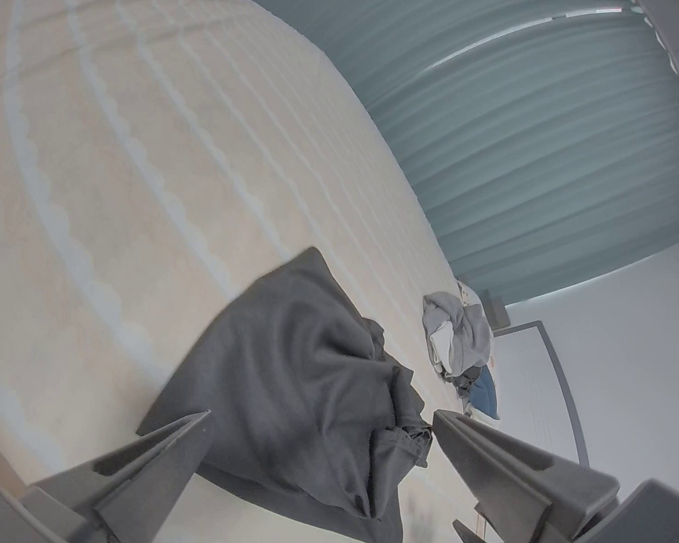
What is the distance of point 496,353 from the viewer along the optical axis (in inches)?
48.55

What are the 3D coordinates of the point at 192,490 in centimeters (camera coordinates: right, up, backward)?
(-8.2, -12.1, -8.3)

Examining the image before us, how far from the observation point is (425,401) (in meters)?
0.388

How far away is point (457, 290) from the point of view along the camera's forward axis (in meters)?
1.262

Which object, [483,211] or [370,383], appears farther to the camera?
[483,211]

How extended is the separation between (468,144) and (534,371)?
1.343 metres

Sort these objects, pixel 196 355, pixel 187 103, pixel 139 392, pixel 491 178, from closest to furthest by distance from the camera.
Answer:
1. pixel 139 392
2. pixel 196 355
3. pixel 187 103
4. pixel 491 178

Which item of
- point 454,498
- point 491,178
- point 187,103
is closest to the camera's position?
point 187,103

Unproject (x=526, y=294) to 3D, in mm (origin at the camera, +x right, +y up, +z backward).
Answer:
(1413, -131, -1527)

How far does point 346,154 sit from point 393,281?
294 millimetres

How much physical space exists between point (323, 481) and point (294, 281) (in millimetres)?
167

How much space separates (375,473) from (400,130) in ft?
5.438

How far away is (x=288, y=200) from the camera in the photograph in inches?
10.48

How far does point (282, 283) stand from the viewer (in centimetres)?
18.9

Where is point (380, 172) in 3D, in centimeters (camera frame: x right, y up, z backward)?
(12.7, 30.7, -71.2)

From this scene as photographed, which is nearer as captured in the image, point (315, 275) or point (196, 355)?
point (196, 355)

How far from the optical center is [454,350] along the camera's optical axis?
0.472m

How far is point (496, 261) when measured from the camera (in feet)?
5.015

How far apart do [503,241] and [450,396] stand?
1339 millimetres

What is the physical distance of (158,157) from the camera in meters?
0.148

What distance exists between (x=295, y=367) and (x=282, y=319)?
38 mm

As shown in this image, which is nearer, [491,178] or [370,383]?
[370,383]

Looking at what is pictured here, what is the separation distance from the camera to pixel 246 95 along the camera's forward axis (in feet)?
0.911
